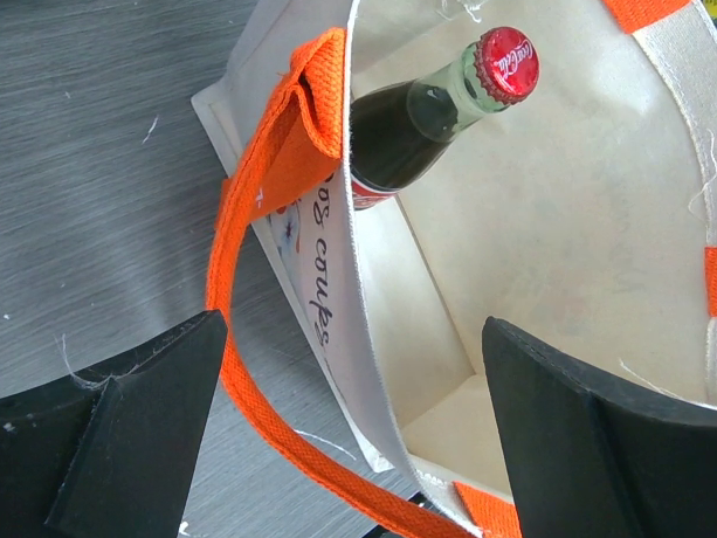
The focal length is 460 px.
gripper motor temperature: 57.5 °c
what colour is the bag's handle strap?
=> bright orange
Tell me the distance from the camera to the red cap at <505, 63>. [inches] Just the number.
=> 6.4
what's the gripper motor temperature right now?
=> the gripper motor is at 57.5 °c.
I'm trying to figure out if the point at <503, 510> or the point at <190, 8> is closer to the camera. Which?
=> point at <503, 510>
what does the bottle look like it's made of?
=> it looks like it's made of glass.
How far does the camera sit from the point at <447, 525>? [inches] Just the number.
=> 6.6
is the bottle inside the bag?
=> yes, the bottle is sitting inside the bag.
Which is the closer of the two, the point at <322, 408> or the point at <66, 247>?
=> point at <66, 247>
